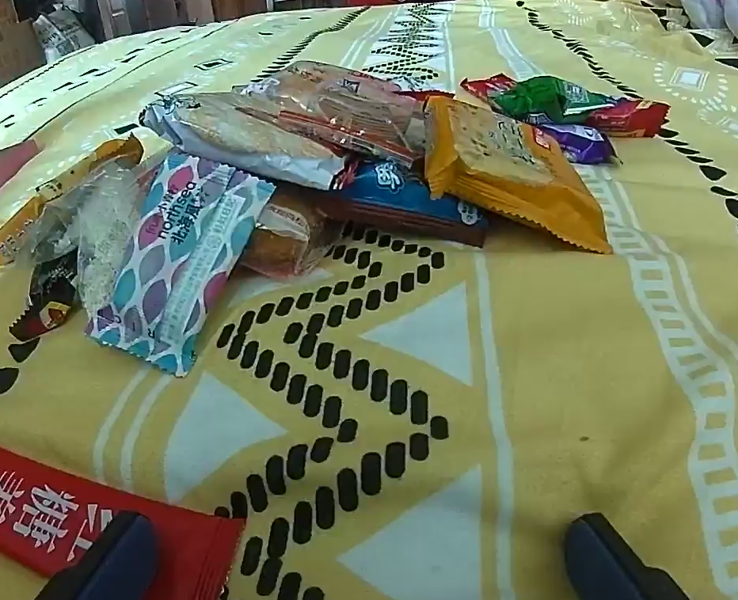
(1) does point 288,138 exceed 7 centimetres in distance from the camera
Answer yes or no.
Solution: Yes.
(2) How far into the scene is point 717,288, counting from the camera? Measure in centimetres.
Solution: Approx. 14.1 centimetres.
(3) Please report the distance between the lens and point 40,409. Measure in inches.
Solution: Approx. 4.8 inches.
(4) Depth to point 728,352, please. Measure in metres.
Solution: Approx. 0.116 metres.
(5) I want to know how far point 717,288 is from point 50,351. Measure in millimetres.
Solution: Approx. 236 millimetres.
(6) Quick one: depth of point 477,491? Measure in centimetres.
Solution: Approx. 9.1 centimetres.
